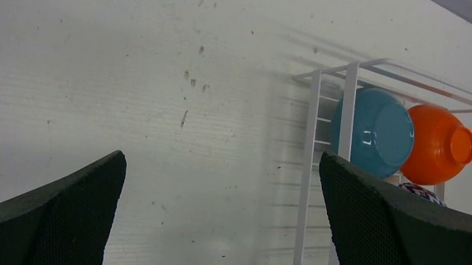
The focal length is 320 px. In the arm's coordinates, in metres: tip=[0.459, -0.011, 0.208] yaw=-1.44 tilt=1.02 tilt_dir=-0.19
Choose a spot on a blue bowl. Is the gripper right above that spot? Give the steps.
Blue bowl: pixel (382, 127)
Where the gripper would land: (135, 160)
Gap right in the picture ≈ 0.247 m
Gap up in the picture ≈ 0.036 m
Picture right, in the arm's axes = (cos(yaw), sin(yaw)) = (cos(-1.44), sin(-1.44)) = (0.130, -0.991)
Picture up, in the arm's axes = (-sin(yaw), cos(yaw)) = (0.991, 0.130)
Move = gap right × picture right + gap up × picture up = 0.247 × (0.130, -0.991) + 0.036 × (0.991, 0.130) = (0.068, -0.240) m
New position = tip + move = (0.459, -0.011) + (0.068, -0.240) = (0.527, -0.251) m
Length of the move = √(0.068² + (-0.240)²) = 0.249 m
Lined up (within 0.02 m)? 0.249 ≥ 0.02, so no
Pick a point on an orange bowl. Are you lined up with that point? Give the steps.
Orange bowl: pixel (445, 145)
Where the gripper would land: (135, 160)
Gap right in the picture ≈ 0.352 m
Gap up in the picture ≈ 0.017 m
Picture right, in the arm's axes = (cos(yaw), sin(yaw)) = (cos(-1.44), sin(-1.44)) = (0.130, -0.991)
Picture up, in the arm's axes = (-sin(yaw), cos(yaw)) = (0.991, 0.130)
Move = gap right × picture right + gap up × picture up = 0.352 × (0.130, -0.991) + 0.017 × (0.991, 0.130) = (0.063, -0.347) m
New position = tip + move = (0.459, -0.011) + (0.063, -0.347) = (0.522, -0.358) m
Length of the move = √(0.063² + (-0.347)²) = 0.353 m
Lined up (within 0.02 m)? 0.353 ≥ 0.02, so no
